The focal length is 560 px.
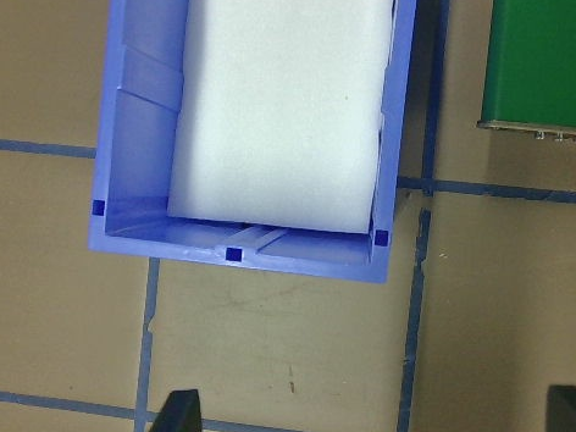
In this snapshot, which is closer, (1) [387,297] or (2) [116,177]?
(2) [116,177]

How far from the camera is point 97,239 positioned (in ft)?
1.275

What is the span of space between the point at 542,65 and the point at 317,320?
283 millimetres

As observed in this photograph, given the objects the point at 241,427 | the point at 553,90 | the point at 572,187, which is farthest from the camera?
the point at 241,427

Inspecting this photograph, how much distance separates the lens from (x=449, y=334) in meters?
0.494

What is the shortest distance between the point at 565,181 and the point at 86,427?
494mm

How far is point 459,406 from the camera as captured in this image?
1.628 ft

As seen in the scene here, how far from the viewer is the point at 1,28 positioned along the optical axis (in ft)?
1.787

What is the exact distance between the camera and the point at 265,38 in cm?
47.4

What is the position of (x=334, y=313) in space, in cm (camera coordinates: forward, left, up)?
(50.9, -4.2, -8.7)

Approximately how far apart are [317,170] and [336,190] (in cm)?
2.3

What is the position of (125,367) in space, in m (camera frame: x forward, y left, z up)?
(0.544, 0.152, -0.142)

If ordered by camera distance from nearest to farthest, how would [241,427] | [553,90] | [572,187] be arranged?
[553,90] < [572,187] < [241,427]

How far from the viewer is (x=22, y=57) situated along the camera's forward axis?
0.543 metres

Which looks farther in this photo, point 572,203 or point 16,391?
point 16,391

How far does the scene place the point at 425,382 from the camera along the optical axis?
50.0cm

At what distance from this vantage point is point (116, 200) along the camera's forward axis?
40.1 centimetres

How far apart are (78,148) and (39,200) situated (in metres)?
0.063

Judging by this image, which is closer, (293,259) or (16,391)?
(293,259)

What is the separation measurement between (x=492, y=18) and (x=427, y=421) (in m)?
0.345

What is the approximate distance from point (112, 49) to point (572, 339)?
434 mm

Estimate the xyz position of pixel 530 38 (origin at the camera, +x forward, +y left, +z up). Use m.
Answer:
(0.403, -0.179, 0.131)

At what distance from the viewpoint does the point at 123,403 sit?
0.547 meters
